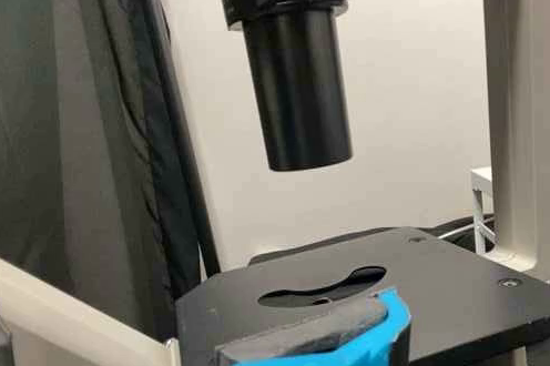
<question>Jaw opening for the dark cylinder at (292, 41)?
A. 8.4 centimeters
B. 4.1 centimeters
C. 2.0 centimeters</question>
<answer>B</answer>
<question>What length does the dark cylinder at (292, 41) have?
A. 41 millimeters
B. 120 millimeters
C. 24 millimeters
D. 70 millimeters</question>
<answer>D</answer>
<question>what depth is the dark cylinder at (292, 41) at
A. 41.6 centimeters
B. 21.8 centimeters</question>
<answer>B</answer>
